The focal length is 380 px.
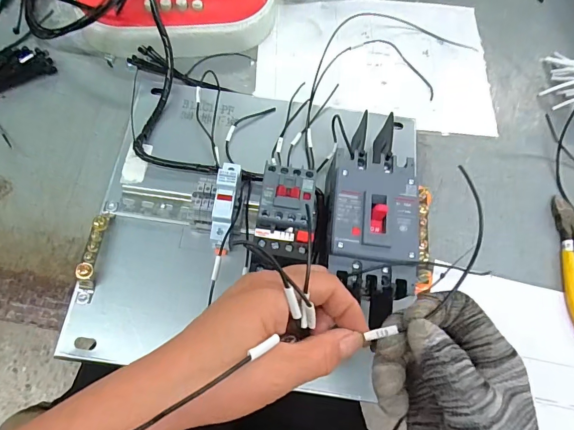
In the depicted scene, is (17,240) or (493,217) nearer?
(17,240)

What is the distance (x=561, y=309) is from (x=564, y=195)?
0.434 ft

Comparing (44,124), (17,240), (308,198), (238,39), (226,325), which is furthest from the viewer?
(238,39)

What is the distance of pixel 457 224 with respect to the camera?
0.430m

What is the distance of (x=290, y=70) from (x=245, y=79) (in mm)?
59

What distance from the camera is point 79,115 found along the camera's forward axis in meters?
0.434

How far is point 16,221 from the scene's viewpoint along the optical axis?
0.380 m

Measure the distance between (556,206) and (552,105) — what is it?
0.465 feet

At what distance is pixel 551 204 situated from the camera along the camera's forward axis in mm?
450

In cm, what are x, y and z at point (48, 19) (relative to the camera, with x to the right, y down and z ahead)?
(-30.4, -24.8, 47.0)

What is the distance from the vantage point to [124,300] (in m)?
0.354

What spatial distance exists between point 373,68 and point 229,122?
198 mm

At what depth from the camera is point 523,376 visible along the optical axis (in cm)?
22.6

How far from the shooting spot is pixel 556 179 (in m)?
0.464

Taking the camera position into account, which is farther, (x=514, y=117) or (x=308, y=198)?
(x=514, y=117)

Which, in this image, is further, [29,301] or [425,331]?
[29,301]

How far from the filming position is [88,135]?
0.427 metres

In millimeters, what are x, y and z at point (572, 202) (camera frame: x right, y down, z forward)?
(321, -14, 453)

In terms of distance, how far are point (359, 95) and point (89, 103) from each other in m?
0.324

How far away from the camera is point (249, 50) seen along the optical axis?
0.491 metres

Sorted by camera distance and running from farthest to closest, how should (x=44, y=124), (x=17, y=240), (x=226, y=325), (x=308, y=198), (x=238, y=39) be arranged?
1. (x=238, y=39)
2. (x=44, y=124)
3. (x=17, y=240)
4. (x=308, y=198)
5. (x=226, y=325)

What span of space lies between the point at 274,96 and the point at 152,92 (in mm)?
146

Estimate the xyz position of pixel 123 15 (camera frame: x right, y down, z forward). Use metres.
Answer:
(-0.191, -0.232, 0.434)
